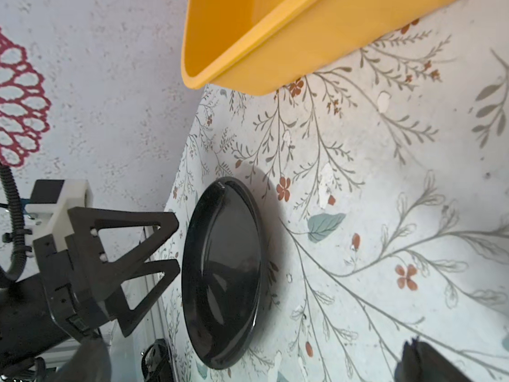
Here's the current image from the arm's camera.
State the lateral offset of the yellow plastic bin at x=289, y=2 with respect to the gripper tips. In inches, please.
right: 0.6
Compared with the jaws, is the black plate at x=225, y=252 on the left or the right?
left
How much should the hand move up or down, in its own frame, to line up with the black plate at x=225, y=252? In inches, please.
down: 3.5
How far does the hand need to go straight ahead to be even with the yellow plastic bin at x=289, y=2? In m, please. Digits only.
0.090
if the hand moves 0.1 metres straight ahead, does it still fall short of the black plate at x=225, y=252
yes
